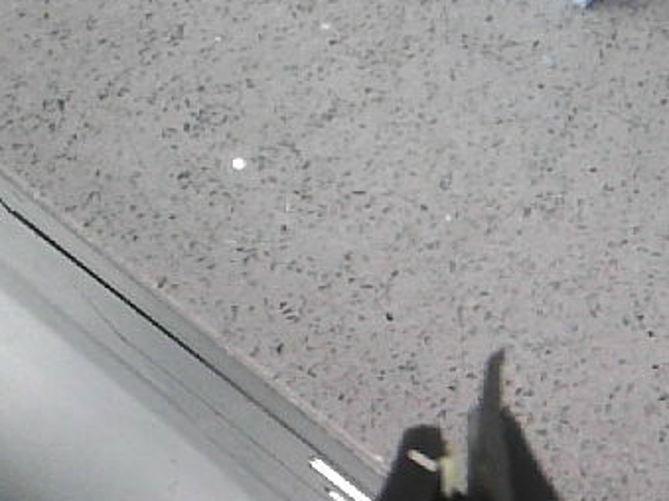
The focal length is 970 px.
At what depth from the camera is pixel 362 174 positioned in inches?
12.86

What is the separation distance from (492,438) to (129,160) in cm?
25.2

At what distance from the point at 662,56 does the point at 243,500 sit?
2.930ft

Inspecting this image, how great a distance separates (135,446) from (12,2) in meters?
0.87

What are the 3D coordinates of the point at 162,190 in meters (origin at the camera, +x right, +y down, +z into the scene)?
(-0.056, -0.020, 0.331)

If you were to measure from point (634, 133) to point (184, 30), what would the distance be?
164mm

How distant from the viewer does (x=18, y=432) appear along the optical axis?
119.0 centimetres

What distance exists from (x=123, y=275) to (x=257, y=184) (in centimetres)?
5.2

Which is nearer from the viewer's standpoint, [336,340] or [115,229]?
[336,340]

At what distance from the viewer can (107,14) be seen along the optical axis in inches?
14.35

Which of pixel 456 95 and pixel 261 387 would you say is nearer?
pixel 261 387

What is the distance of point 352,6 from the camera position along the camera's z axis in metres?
0.36

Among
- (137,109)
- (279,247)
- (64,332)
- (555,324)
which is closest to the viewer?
(555,324)

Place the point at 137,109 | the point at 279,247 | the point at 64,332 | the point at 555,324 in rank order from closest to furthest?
the point at 555,324
the point at 279,247
the point at 137,109
the point at 64,332

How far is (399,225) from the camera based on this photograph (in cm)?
31.7

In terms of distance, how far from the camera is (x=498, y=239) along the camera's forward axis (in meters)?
0.31

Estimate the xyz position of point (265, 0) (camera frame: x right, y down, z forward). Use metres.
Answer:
(-0.025, -0.092, 0.361)

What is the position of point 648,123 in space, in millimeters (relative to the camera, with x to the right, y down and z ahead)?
(108, -44, 324)

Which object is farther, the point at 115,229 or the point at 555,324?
the point at 115,229

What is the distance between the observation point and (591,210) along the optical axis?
1.025ft

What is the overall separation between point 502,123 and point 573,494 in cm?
12.7

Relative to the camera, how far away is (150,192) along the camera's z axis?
0.33 meters

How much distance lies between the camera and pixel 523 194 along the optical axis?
317 millimetres
